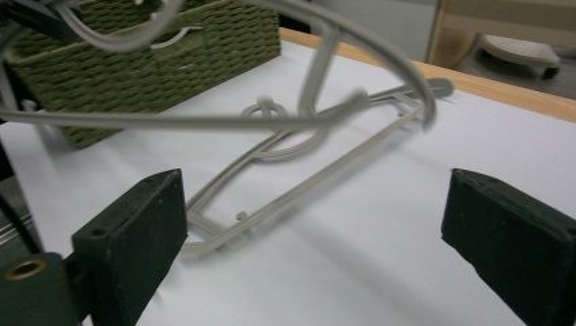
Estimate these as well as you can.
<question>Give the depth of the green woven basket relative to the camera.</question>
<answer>The green woven basket sits 18.9 in from the camera.</answer>
